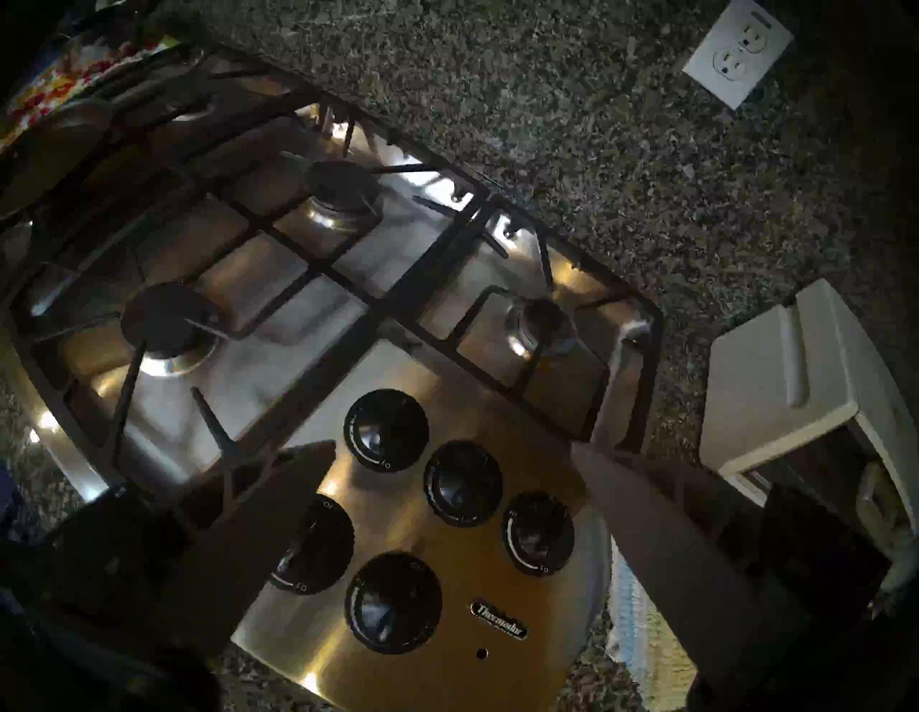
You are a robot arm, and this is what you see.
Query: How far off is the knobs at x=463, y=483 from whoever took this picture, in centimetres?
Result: Roughly 26.9 centimetres.
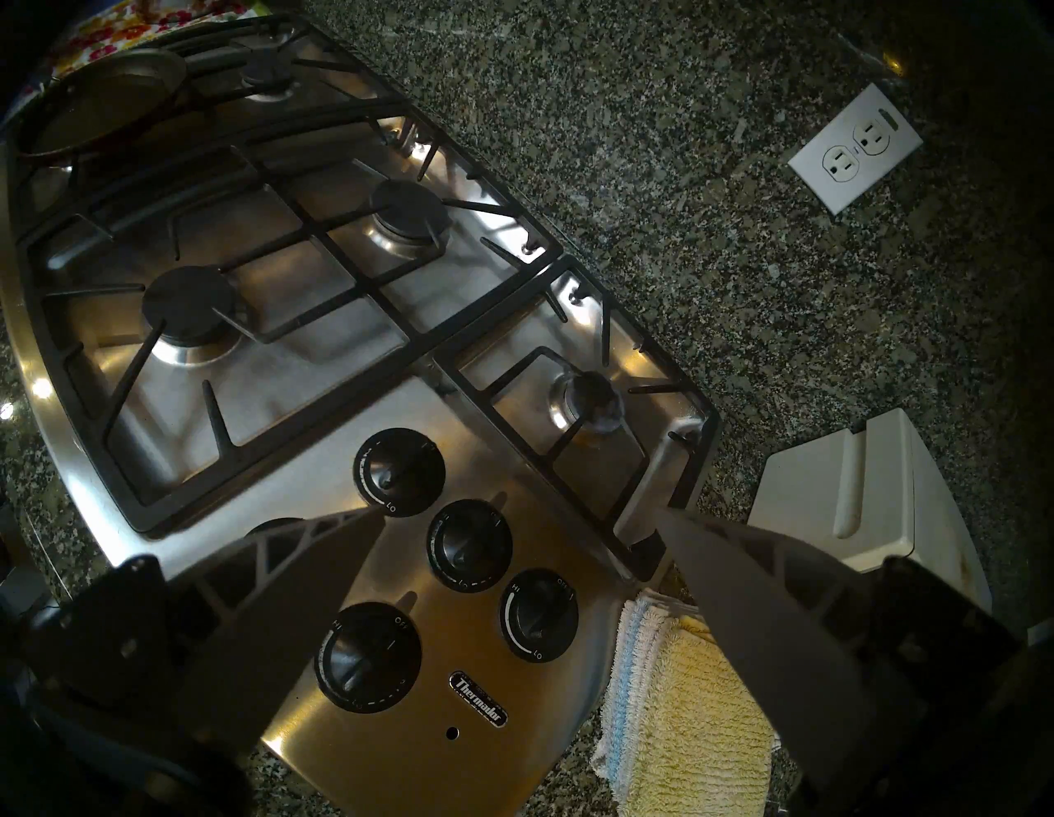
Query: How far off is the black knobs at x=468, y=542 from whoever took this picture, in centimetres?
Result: Roughly 28.7 centimetres.
